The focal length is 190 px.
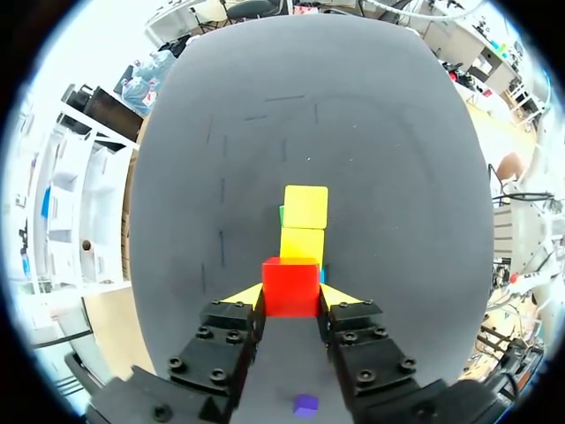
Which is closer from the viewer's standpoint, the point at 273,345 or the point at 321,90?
the point at 273,345

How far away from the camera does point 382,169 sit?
215mm

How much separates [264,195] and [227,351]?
0.19 metres

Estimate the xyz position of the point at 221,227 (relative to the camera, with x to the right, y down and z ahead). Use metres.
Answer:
(-0.091, 0.015, 0.229)

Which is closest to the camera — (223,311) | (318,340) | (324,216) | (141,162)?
(223,311)

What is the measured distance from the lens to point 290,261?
0.365 ft

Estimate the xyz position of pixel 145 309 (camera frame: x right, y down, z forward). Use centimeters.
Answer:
(-26.7, 17.2, 22.9)

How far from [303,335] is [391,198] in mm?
209

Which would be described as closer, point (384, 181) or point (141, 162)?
point (384, 181)

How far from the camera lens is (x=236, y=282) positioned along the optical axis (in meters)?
0.22

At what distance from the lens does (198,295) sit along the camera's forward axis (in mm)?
223

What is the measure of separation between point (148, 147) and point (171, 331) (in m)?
0.34

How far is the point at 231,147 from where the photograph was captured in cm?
24.0

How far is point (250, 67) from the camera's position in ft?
0.85

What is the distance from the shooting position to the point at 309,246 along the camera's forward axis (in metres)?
0.13

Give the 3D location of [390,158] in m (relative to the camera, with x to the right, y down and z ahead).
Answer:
(0.134, -0.077, 0.215)

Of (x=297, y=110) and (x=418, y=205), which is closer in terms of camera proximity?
(x=418, y=205)

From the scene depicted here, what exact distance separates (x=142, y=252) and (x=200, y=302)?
0.466 ft

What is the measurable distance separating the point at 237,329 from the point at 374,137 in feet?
0.85

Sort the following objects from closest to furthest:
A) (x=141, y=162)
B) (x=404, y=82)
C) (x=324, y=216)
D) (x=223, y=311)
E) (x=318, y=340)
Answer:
(x=223, y=311)
(x=324, y=216)
(x=318, y=340)
(x=404, y=82)
(x=141, y=162)

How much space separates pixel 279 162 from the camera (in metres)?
0.23

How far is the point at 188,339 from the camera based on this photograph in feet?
0.71

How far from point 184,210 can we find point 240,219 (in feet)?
0.31
